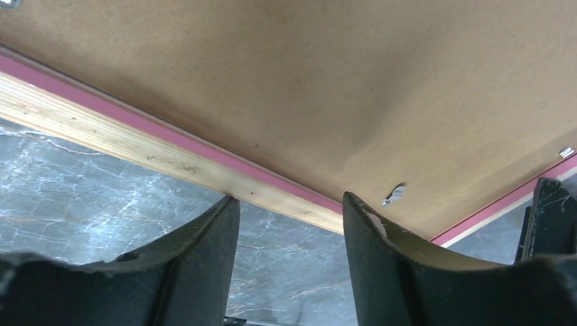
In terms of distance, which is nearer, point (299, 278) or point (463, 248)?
point (299, 278)

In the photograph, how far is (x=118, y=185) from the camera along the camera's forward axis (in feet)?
0.454

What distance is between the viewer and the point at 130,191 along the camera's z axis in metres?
0.143

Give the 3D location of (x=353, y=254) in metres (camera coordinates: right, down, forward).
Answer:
(0.024, 0.036, 0.118)

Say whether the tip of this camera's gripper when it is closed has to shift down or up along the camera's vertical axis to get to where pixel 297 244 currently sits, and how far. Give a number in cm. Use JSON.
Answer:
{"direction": "down", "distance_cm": 4.5}

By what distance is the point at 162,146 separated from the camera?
0.360ft

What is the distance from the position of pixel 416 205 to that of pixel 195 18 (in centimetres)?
20.0

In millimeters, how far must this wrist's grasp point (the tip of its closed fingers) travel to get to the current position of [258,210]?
41

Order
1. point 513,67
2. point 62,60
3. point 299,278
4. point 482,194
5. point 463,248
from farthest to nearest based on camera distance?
1. point 463,248
2. point 299,278
3. point 482,194
4. point 513,67
5. point 62,60

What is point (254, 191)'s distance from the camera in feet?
0.469

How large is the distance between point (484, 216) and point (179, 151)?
0.855 ft

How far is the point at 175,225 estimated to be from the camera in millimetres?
171

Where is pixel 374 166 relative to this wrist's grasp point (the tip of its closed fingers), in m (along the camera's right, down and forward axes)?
(0.051, -0.017, 0.027)

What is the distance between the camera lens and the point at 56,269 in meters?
0.039

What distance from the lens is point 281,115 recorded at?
131mm

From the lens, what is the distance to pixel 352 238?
0.393 feet

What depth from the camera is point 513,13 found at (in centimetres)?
12.4

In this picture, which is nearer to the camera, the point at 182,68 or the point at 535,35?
the point at 182,68

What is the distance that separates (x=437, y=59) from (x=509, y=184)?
17.5 centimetres

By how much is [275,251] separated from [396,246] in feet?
0.528

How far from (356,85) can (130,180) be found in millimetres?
114

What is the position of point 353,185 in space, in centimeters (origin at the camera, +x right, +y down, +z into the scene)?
(3.8, 1.4, 18.5)

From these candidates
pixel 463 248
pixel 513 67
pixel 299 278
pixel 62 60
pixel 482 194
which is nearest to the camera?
pixel 62 60

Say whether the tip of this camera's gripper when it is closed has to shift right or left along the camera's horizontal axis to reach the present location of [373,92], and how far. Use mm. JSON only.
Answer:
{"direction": "right", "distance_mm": 39}

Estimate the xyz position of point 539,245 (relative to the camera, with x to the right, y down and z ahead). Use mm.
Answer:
(185, 61, 218)
